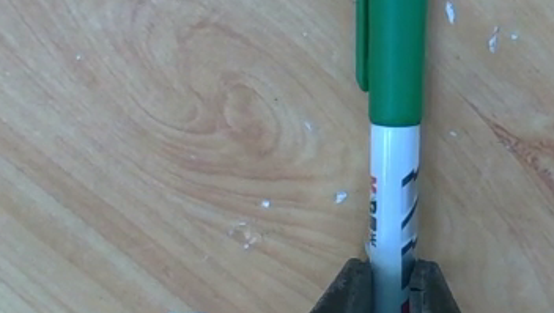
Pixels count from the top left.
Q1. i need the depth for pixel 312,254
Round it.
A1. Around 15 cm.

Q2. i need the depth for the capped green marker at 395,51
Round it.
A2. Around 13 cm.

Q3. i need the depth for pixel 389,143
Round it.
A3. Around 13 cm.

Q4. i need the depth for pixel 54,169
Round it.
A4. Around 15 cm.

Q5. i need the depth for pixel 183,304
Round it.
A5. Around 16 cm.

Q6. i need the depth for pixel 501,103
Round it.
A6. Around 14 cm.

